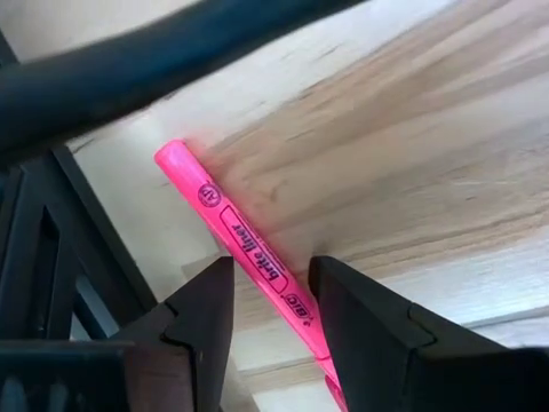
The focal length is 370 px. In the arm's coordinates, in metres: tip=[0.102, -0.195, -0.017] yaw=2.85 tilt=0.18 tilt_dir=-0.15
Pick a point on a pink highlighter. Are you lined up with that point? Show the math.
Pink highlighter: pixel (237, 235)
Where the gripper would land: (278, 274)
Gap right in the image ≈ -0.011 m
Gap up in the image ≈ 0.016 m
Image right, in the arm's axes = (cos(yaw), sin(yaw)) = (cos(2.85), sin(2.85)) = (-0.958, 0.287)
Image up, in the arm's axes = (-sin(yaw), cos(yaw)) = (-0.287, -0.958)
Move = gap right · image right + gap up · image up = -0.011 · (-0.958, 0.287) + 0.016 · (-0.287, -0.958) = (0.006, -0.018) m
Goal = tip + move = (0.102, -0.195) + (0.006, -0.018) = (0.108, -0.213) m
Length of the move = √(0.006² + (-0.018)²) = 0.019 m
Lined up (within 0.02 m)? 0.019 < 0.02, so yes
